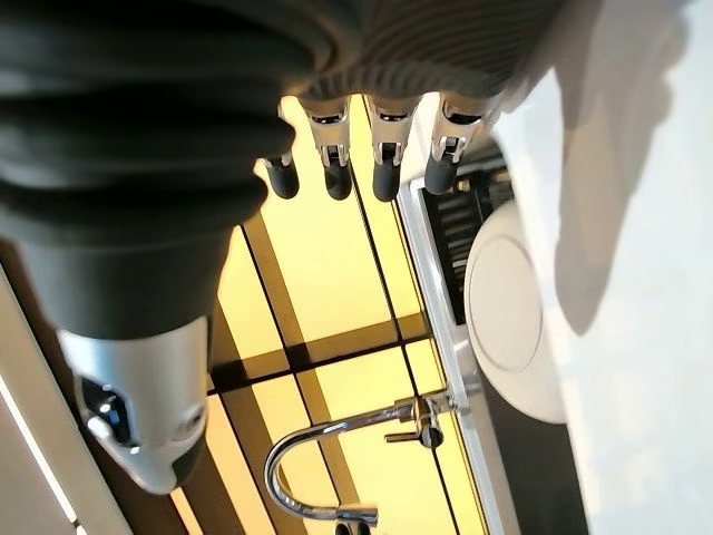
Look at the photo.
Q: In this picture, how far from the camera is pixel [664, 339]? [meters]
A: 0.068
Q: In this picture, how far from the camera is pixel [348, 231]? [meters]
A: 0.668
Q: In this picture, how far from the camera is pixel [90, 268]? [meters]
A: 0.050
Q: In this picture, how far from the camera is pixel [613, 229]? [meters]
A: 0.074
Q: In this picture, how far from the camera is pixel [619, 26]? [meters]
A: 0.061
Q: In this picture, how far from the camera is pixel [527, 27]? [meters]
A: 0.072
